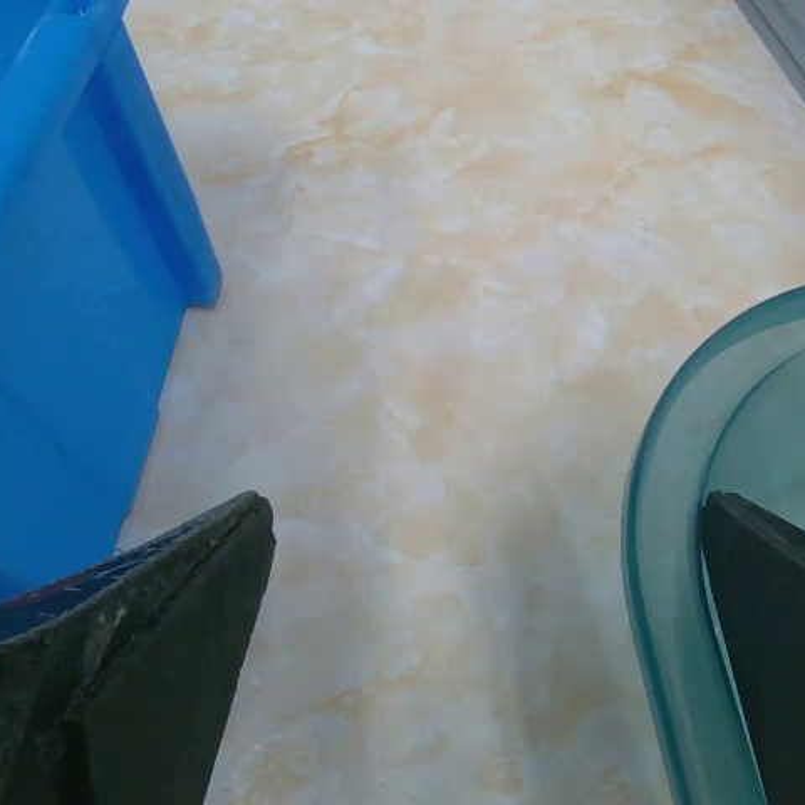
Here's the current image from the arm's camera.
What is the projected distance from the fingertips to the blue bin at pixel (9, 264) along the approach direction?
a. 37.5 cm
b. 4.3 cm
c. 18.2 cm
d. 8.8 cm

b. 4.3 cm

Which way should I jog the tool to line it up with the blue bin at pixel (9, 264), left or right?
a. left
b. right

a. left

